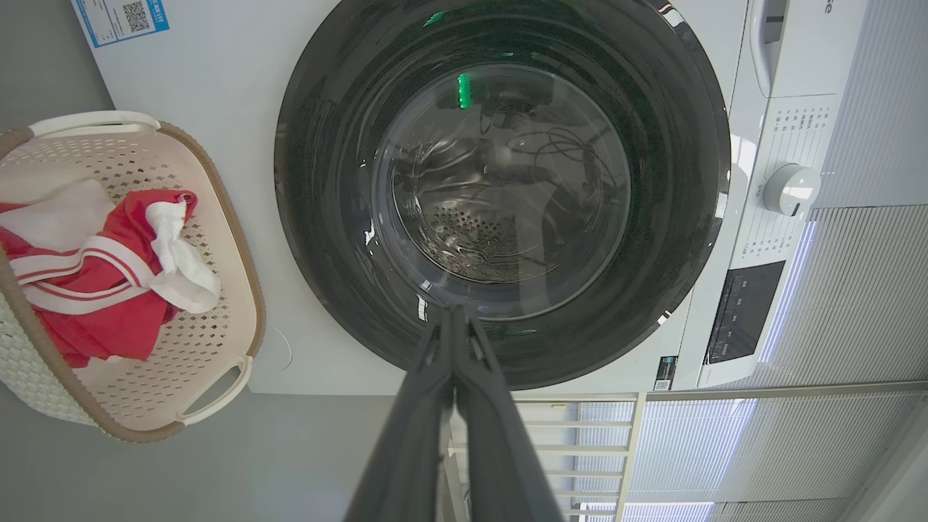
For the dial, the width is 2.0 in.
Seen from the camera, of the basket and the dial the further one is the basket.
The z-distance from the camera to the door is 14.4 in.
